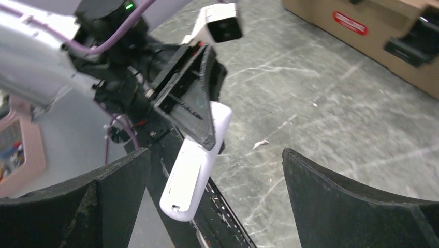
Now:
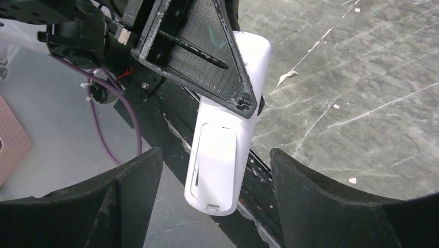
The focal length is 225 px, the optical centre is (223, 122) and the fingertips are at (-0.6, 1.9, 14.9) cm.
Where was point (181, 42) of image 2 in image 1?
[180, 102]
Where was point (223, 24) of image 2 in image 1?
[204, 96]
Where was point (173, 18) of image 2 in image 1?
[178, 88]
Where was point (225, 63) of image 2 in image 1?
[201, 116]
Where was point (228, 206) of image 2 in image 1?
[186, 208]
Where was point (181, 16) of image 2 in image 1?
[182, 88]
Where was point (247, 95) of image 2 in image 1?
[210, 136]
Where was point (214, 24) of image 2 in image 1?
[199, 95]
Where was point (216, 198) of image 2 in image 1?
[179, 201]
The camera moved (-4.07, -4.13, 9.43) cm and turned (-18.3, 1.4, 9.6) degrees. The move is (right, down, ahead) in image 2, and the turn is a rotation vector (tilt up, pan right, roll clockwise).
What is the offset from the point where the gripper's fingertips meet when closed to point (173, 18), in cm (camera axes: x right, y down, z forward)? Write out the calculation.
Same point in image 1: (178, 88)
Lens distortion: small
Without the rotation = (178, 88) rotated by (18.3, -1.4, -9.6) degrees = (155, 18)
Parallax in x = 155 − 173 = -18 px
Pixels from centre = 155 − 223 = -68 px
Depth = (focal length × move right − pixels from centre × move ahead) ÷ parallax = (225 × (-4.07) − (-68) × 9.43) ÷ (-18) = (-915.75 − (-641.24)) ÷ (-18) = -274.51 ÷ (-18) = 15.3 cm
Right of the camera = (x − centre x) × depth ÷ focal length = (173 − 223) × 15.3 ÷ 225 = -3.4 cm
Down from the camera = (y − centre y) × depth ÷ focal length = (18 − 122) × 15.3 ÷ 225 = -7.1 cm
From the fingertips = (right, down, depth) − fingertips = (-3.4, -7.1, 15.3) − (-0.6, 1.9, 14.9) = (-2.8, -9.0, 0.4) cm
Would the fingertips close on that exact spot? no
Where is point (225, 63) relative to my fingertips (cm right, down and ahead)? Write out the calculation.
Same point in image 1: (201, 116)
Lens distortion: small
Without the rotation = (201, 116) rotated by (18.3, -1.4, -9.6) degrees = (187, 46)
Parallax in x = 187 − 225 = -38 px
Pixels from centre = 187 − 223 = -36 px
Depth = (focal length × move right − pixels from centre × move ahead) ÷ parallax = (225 × (-4.07) − (-36) × 9.43) ÷ (-38) = (-915.75 − (-339.48)) ÷ (-38) = -576.27 ÷ (-38) = 15.2 cm
Right of the camera = (x − centre x) × depth ÷ focal length = (225 − 223) × 15.2 ÷ 225 = 0.1 cm
Down from the camera = (y − centre y) × depth ÷ focal length = (63 − 122) × 15.2 ÷ 225 = -4.0 cm
From the fingertips = (right, down, depth) − fingertips = (0.1, -4.0, 15.2) − (-0.6, 1.9, 14.9) = (0.7, -5.9, 0.3) cm
Would the fingertips close on that exact spot? no
